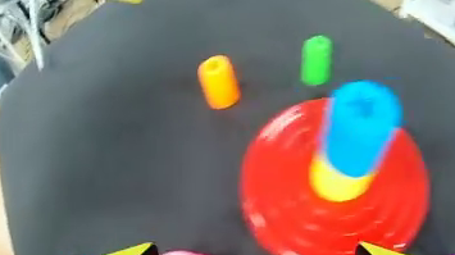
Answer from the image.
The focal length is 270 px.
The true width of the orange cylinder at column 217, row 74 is 38 mm.
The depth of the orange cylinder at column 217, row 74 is 257 mm.
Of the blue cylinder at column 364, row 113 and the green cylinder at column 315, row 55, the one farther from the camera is the green cylinder.
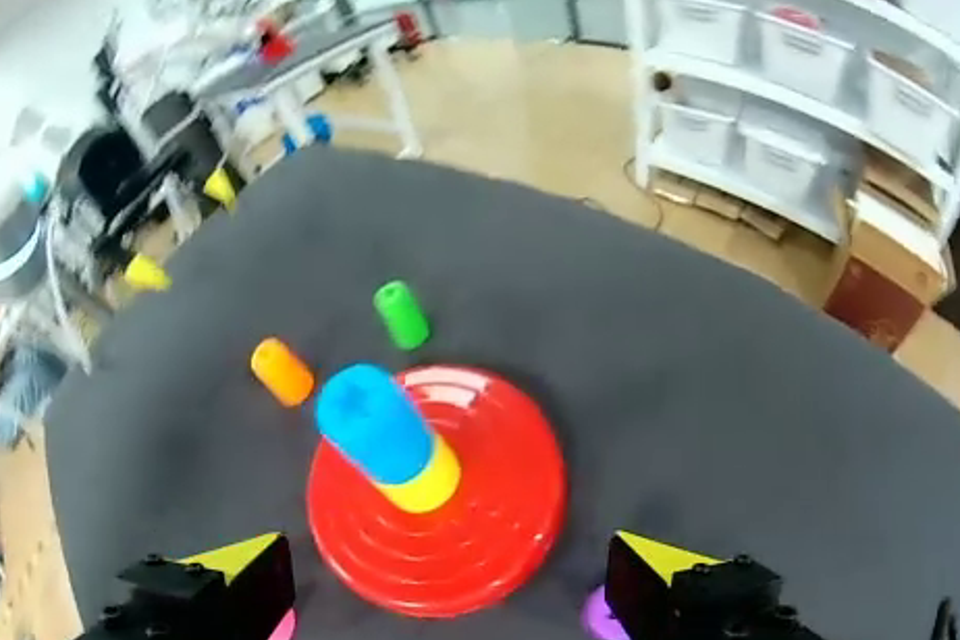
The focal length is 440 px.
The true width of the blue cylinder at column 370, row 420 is 38 mm.
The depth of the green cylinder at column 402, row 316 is 331 mm.
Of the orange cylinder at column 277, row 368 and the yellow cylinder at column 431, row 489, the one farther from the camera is the orange cylinder.
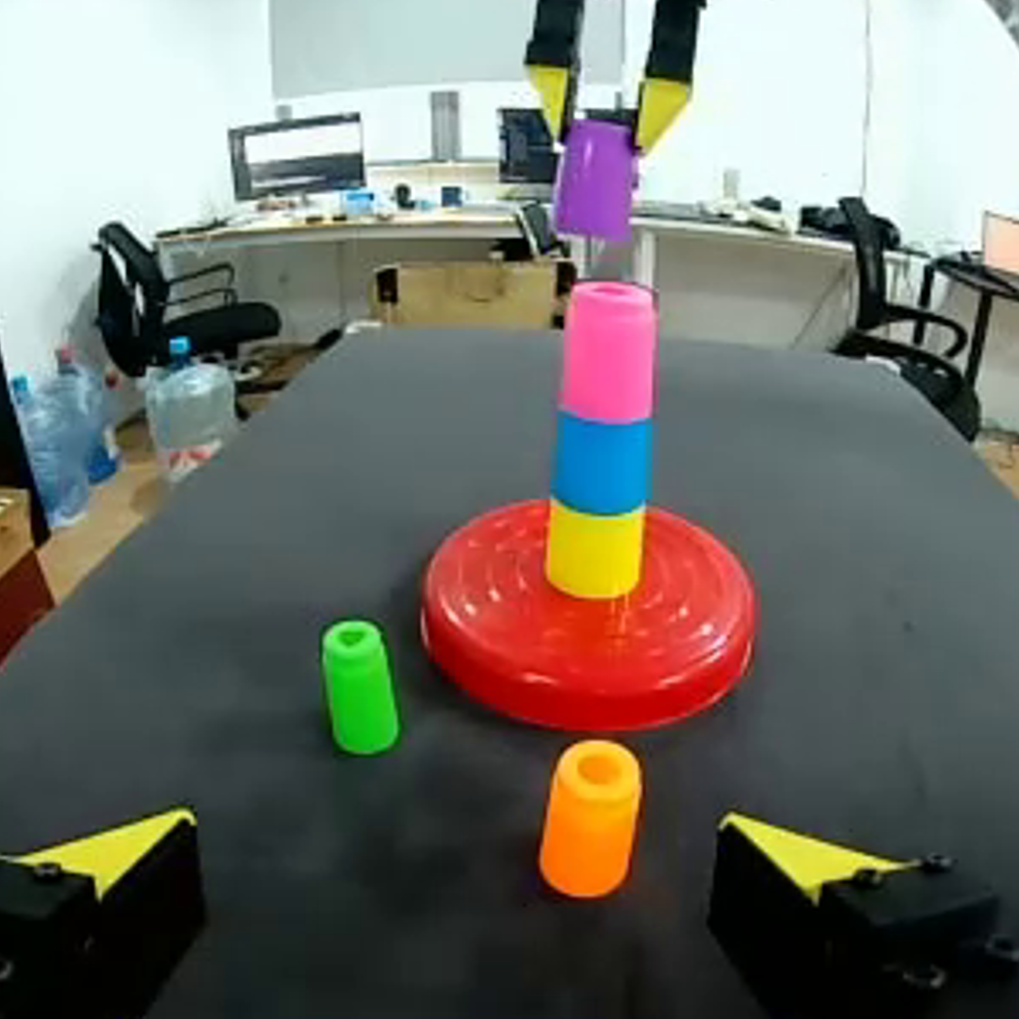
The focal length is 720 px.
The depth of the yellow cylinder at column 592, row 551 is 333 mm.
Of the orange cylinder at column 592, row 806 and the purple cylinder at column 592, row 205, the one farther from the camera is the purple cylinder.
